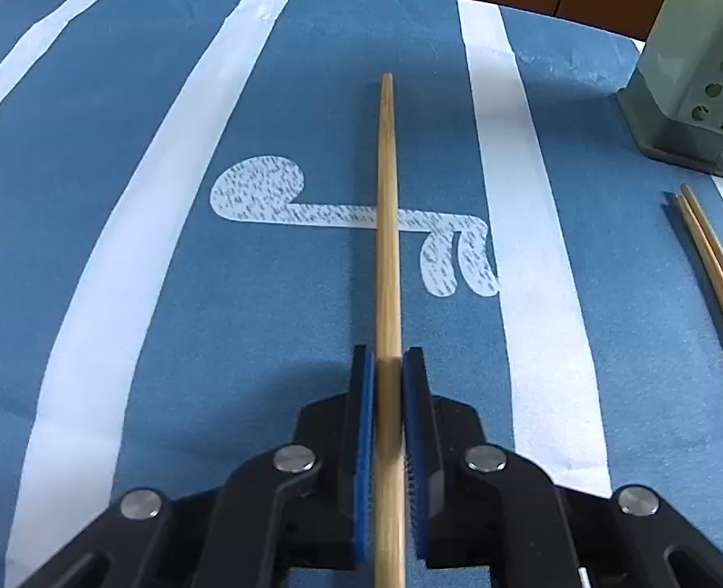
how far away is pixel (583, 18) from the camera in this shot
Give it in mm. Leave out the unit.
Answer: 1178
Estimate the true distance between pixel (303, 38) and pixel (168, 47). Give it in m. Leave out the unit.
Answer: 0.072
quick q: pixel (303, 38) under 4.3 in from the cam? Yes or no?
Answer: No.
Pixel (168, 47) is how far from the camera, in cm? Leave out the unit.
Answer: 21.8
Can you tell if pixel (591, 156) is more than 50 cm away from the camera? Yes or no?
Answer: No.
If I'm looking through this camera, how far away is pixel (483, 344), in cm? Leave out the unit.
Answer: 14.2
